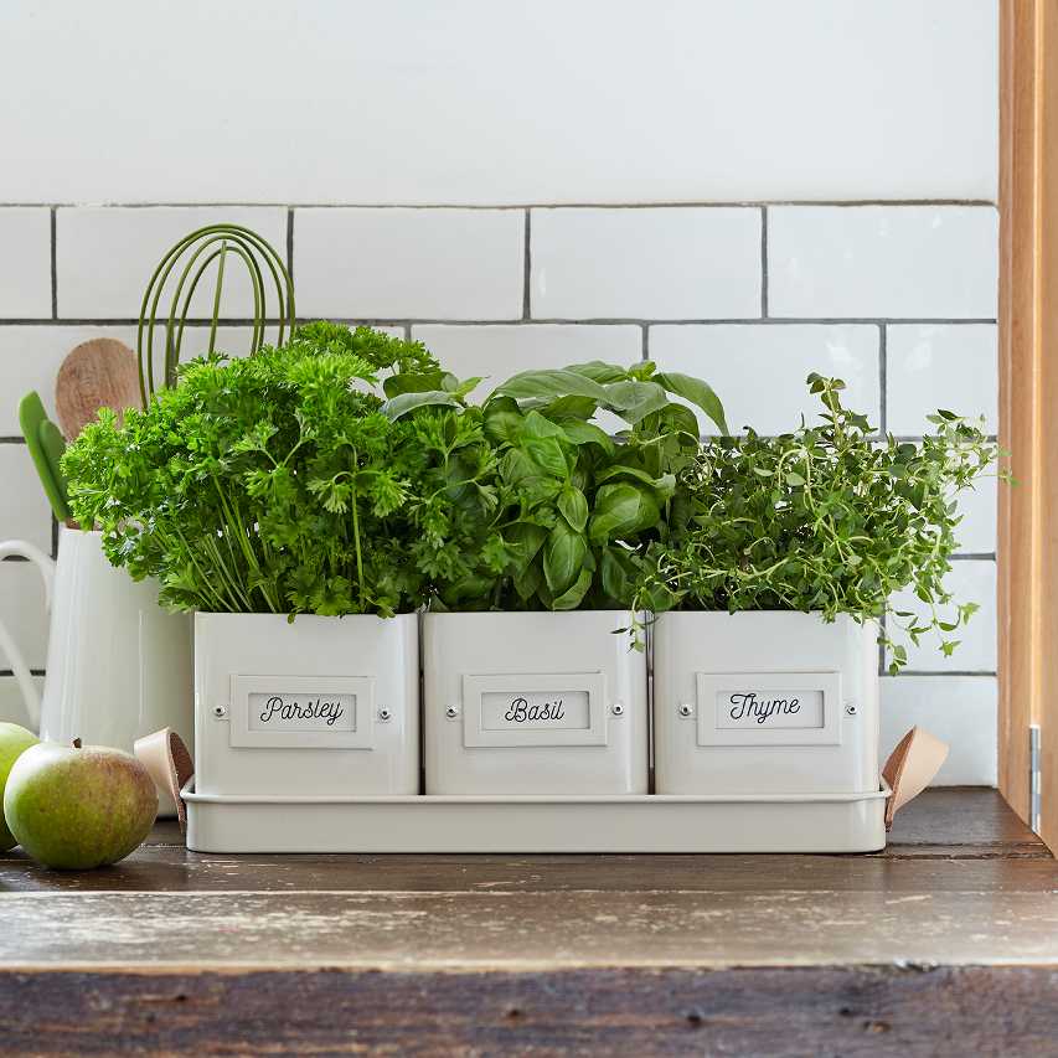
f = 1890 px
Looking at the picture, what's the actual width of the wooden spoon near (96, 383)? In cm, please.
6.5cm.
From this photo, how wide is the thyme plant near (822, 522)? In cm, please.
18.9cm.
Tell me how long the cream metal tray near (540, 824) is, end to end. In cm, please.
37.7cm.
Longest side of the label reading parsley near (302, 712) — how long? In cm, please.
5.7cm.
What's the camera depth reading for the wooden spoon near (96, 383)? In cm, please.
122.6cm.
